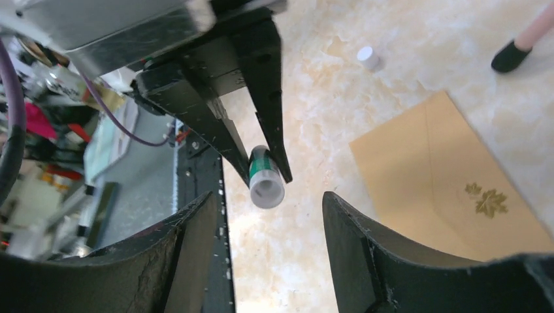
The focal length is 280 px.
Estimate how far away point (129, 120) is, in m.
0.802
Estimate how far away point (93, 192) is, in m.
0.777
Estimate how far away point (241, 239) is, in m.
0.390
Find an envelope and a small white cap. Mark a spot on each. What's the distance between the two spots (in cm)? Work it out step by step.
Envelope: pixel (428, 163), depth ≈ 26.8 cm
Small white cap: pixel (368, 58), depth ≈ 33.1 cm
Gap in the image plane ≈ 12.8 cm
Depth gap = 33.1 − 26.8 = 6.3 cm
Straight-line distance = √(gap in the image plane² + depth gap²) = √(12.8² + 6.3²) = 14.3 cm
